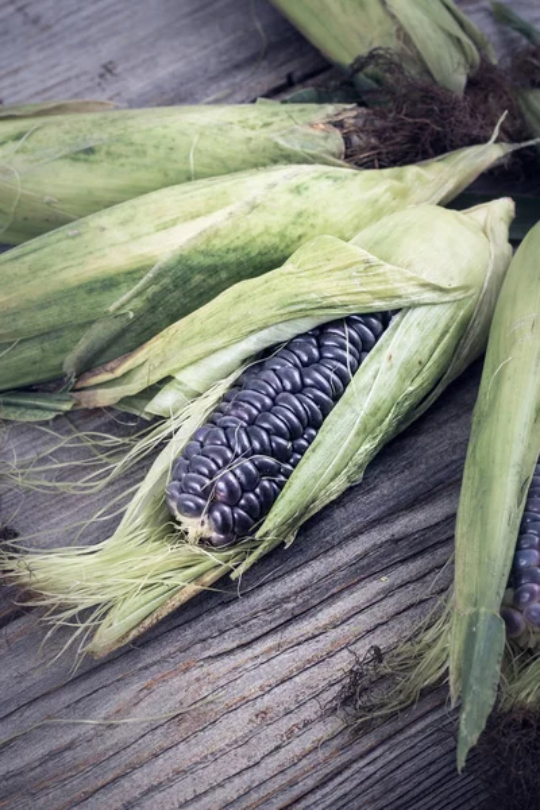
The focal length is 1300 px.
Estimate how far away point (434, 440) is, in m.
0.553
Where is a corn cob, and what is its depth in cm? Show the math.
Location: (265, 431)
Opposite edges: (186, 525), (373, 315)
Apparent span = √((373 − 186)² + (525 − 315)²) = 281 px
Physical span ≈ 11.0 cm
Distance from the camera = focal length × physical span ÷ apparent span = 1300 × 11.0 ÷ 281 = 50.9 cm
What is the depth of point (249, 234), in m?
0.559
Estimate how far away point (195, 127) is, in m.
0.591
